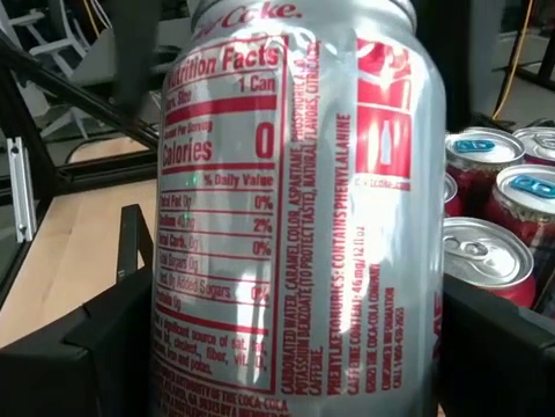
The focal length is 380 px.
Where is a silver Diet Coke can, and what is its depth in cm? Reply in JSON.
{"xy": [298, 283], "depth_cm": 6.2}
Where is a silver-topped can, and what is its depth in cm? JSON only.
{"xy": [488, 260], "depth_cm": 19.4}
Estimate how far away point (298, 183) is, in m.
0.063
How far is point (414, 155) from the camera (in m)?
0.069
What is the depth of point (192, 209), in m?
0.069
